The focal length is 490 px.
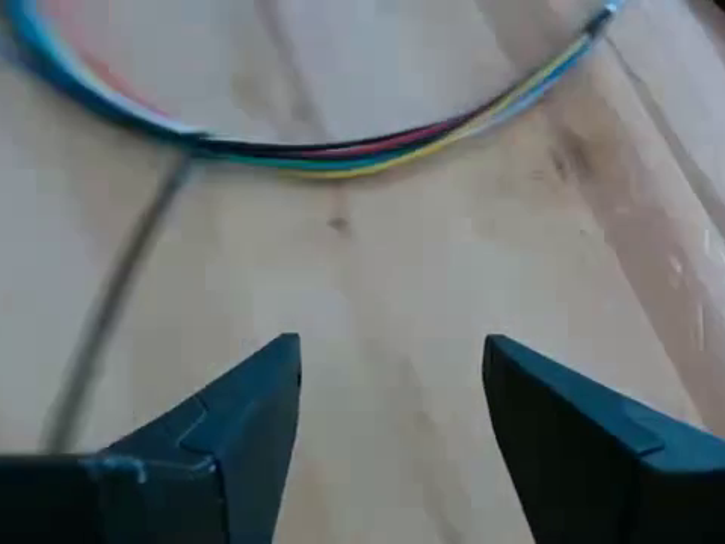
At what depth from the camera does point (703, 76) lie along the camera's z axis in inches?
8.18

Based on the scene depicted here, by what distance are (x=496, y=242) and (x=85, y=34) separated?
0.179m

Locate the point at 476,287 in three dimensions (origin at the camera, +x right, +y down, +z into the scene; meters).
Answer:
(0.041, 0.006, 0.178)

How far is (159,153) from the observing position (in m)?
0.179

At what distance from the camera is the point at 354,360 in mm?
169

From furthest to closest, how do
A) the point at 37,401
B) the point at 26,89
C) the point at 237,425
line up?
1. the point at 26,89
2. the point at 37,401
3. the point at 237,425

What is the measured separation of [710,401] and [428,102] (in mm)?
151

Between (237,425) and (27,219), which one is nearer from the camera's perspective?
(237,425)

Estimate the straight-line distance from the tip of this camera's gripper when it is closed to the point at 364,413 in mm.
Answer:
63

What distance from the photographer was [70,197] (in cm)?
17.2

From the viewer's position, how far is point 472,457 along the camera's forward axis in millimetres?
165

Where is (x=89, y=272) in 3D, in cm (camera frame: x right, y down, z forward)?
(-9.5, 0.0, 16.7)

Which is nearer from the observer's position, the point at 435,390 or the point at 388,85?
the point at 435,390

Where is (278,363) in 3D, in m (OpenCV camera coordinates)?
(-0.015, 0.016, 0.086)

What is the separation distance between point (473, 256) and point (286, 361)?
0.110 metres

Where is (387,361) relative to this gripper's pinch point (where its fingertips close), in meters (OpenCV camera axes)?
(0.001, 0.012, 0.060)

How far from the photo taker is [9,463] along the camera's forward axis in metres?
0.034

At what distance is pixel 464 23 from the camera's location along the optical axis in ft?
0.669

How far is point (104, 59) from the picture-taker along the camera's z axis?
0.610 feet

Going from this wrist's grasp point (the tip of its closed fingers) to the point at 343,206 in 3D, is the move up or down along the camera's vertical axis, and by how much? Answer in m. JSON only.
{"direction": "up", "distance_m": 0.043}

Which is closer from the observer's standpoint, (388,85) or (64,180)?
(64,180)

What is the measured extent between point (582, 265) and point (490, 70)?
8.6 cm

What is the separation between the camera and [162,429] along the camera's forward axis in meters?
0.062

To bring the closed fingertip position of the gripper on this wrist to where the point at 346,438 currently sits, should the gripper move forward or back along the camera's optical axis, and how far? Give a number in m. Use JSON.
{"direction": "forward", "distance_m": 0.053}

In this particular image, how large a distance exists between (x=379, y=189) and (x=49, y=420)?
0.450ft

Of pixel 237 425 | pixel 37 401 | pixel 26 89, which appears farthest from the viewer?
pixel 26 89

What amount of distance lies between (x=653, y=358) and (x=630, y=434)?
0.443ft
